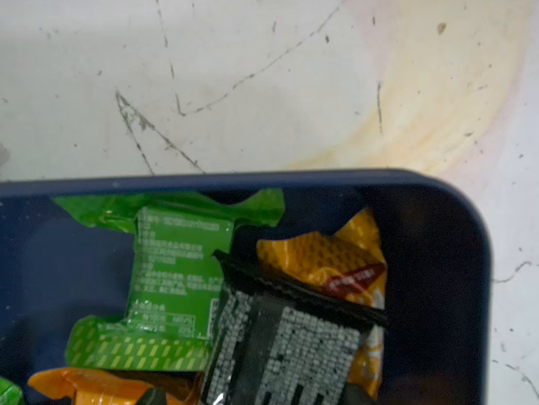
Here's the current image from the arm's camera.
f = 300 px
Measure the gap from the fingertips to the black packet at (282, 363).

17 mm

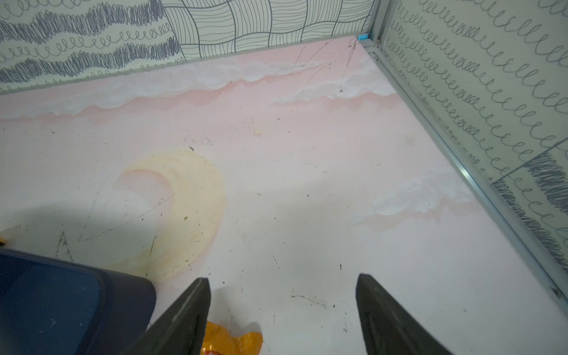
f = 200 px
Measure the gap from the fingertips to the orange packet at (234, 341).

104 mm

